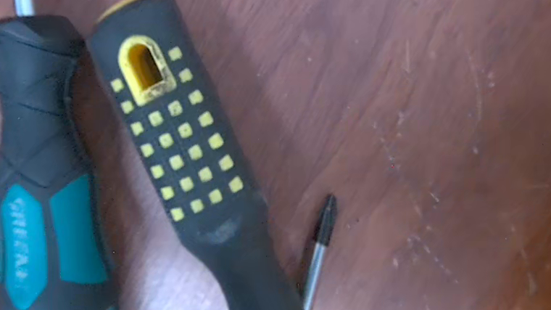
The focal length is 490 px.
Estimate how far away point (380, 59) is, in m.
0.14
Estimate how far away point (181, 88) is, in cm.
11.8
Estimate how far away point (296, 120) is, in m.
0.14
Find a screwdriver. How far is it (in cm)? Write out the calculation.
Position in the image: (147, 58)
Edges: (159, 193), (244, 154)
Size in the image = sqrt((244 - 159)^2 + (193 - 154)^2) = 94 px
Real size ≈ 2.2 cm
Depth = focal length * real size / size in the image = 490 * 2.2 / 94 = 11.5 cm
